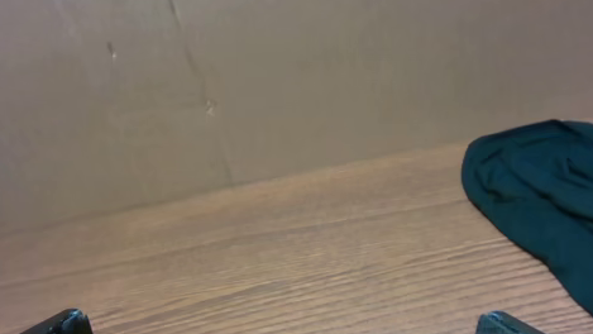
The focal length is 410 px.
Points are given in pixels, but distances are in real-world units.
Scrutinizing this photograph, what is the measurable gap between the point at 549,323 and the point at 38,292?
53.7 cm

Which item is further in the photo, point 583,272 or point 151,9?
point 151,9

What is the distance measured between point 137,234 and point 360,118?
363mm

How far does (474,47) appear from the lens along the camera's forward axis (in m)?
0.570

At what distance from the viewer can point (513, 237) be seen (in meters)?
0.389

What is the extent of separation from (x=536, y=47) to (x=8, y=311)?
0.752 m

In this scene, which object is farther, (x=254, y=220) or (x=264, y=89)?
(x=264, y=89)

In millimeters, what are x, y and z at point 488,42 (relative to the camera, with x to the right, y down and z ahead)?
(259, -168, 567)

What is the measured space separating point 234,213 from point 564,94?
0.500 m

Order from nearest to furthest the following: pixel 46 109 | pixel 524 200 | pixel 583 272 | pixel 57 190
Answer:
pixel 583 272
pixel 524 200
pixel 46 109
pixel 57 190

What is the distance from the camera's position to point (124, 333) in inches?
15.19

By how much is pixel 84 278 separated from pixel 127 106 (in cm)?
24.5

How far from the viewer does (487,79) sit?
58.8 cm

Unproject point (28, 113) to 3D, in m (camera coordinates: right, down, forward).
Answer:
(-0.392, -0.079, 0.585)

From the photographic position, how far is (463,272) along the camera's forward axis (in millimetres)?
365

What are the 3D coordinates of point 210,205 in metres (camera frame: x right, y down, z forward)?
(-0.128, 0.058, 0.605)

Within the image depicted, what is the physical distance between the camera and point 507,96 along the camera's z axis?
0.600 meters

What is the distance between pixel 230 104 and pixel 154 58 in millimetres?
120

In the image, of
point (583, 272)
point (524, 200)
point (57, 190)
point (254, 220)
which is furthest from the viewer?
point (57, 190)

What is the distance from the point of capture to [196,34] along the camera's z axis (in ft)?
1.807

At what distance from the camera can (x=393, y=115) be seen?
1.995ft

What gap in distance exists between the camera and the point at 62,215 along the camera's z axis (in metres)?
0.664
